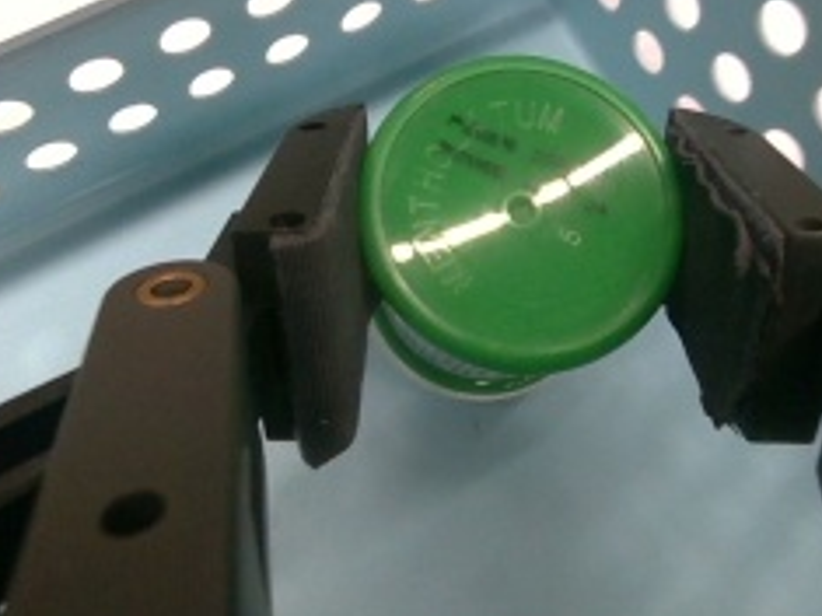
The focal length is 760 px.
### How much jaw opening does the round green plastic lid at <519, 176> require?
1.5 inches

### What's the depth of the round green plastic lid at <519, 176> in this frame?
3.5 inches

